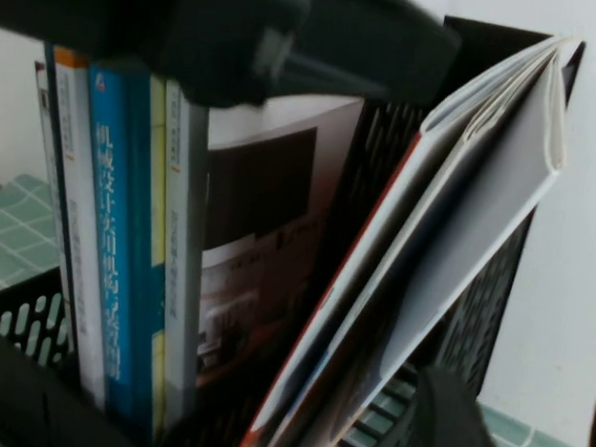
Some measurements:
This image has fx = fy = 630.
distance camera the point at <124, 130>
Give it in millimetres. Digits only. 284
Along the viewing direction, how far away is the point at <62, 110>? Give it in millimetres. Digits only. 290
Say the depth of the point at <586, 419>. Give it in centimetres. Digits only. 46.4
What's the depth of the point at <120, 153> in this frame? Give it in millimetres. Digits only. 289
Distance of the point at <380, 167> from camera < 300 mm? no
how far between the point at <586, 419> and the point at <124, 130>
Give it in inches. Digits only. 15.1
